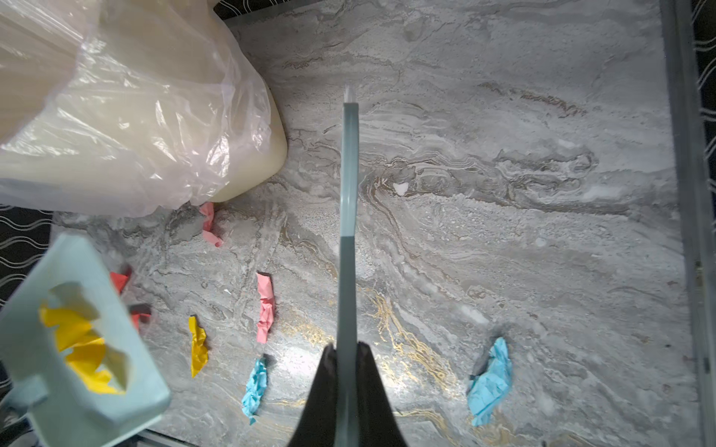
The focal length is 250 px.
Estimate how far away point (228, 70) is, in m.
0.216
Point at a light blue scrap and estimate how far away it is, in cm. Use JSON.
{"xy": [490, 385], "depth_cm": 28.8}
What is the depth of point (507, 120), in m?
0.324
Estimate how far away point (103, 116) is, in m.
0.177
